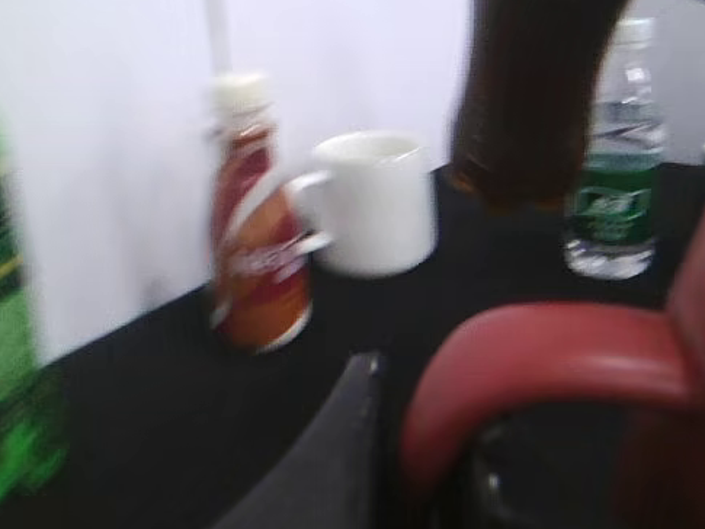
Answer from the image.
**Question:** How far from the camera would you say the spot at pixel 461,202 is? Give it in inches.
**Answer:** 25.4 in

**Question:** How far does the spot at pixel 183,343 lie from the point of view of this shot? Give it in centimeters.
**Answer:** 45.2 cm

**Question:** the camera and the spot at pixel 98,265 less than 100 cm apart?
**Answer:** Yes

